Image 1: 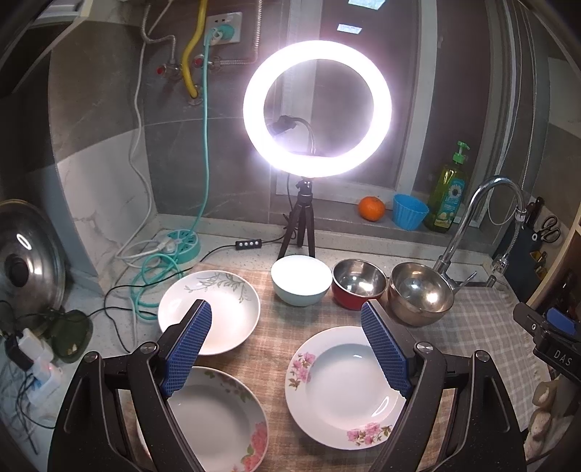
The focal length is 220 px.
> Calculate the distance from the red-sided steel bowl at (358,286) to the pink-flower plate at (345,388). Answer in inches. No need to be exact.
roughly 8 in
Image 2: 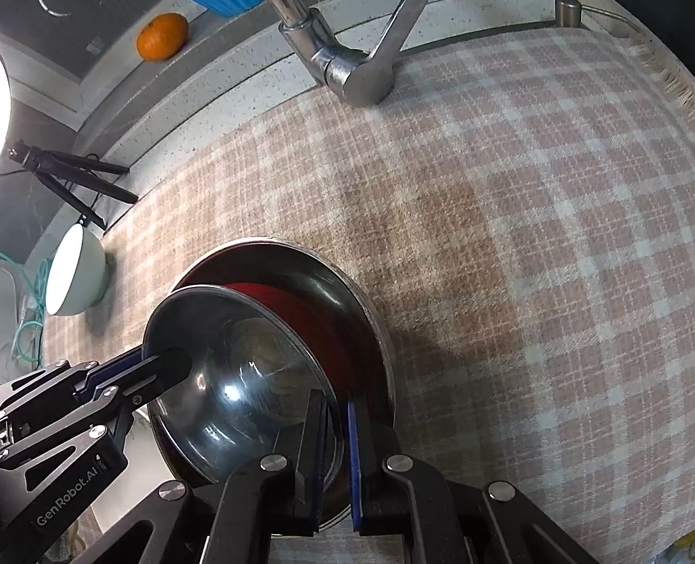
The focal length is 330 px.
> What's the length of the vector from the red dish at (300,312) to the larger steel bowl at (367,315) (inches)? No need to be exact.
roughly 1 in
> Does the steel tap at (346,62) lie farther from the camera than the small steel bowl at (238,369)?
yes
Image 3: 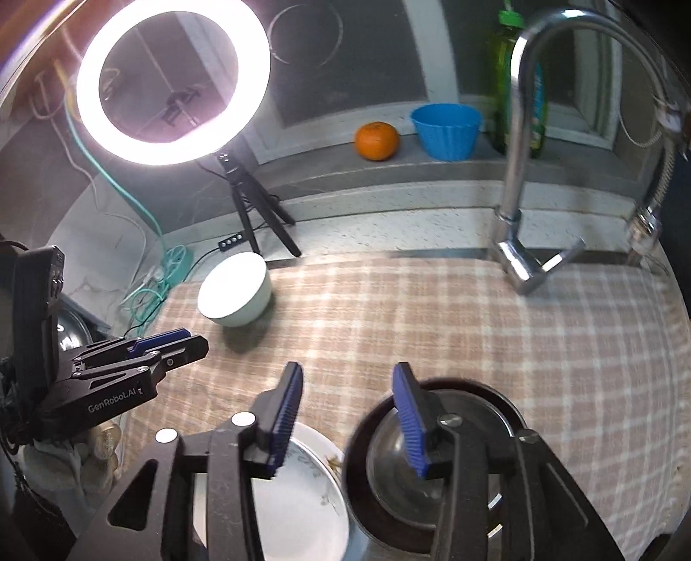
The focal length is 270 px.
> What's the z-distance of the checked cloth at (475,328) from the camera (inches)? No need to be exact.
roughly 10 in
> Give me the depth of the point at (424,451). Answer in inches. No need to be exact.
roughly 3 in
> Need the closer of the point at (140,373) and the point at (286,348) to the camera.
the point at (140,373)
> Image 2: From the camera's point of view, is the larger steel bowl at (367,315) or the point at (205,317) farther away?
the point at (205,317)
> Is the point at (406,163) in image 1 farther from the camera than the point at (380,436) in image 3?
yes
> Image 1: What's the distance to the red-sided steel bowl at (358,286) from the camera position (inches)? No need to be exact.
roughly 17 in
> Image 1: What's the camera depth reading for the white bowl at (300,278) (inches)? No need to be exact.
roughly 15 in
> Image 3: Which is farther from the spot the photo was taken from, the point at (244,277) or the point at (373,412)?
the point at (244,277)
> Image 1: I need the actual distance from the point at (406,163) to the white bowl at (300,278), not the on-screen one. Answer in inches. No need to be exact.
roughly 19 in
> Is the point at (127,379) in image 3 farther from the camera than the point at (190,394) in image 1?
no
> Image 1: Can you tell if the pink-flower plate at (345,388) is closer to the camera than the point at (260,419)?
no
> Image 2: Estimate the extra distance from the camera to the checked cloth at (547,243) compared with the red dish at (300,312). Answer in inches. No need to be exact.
roughly 2 in
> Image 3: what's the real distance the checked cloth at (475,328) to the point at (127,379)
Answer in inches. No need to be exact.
roughly 12 in
